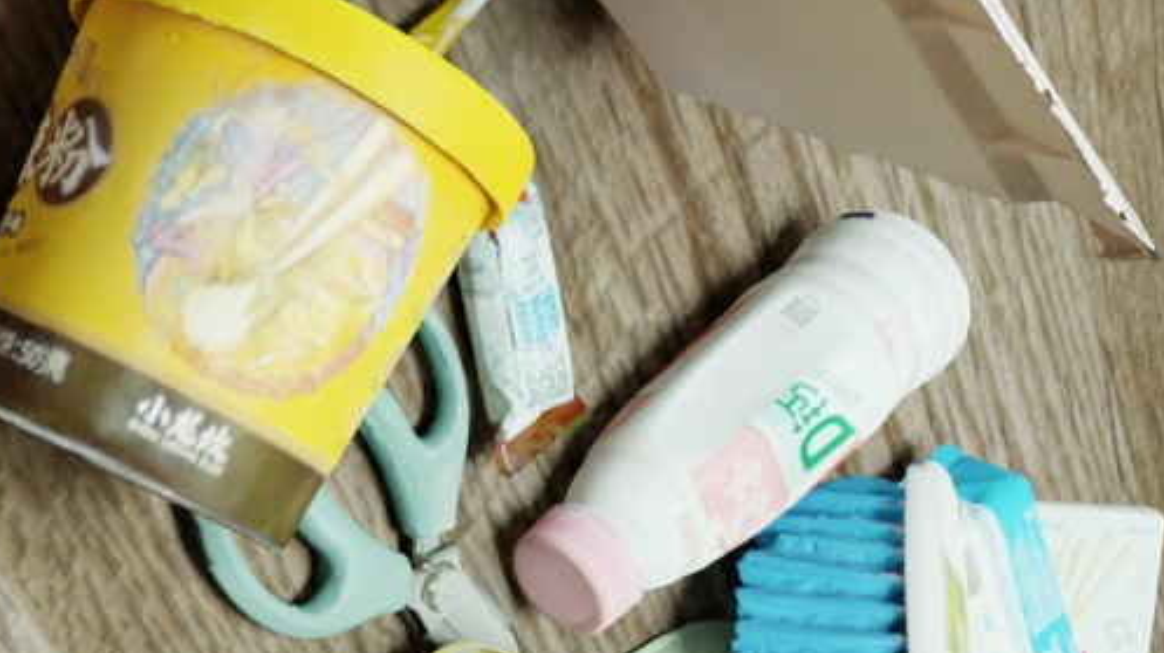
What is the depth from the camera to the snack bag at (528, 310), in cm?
66.2
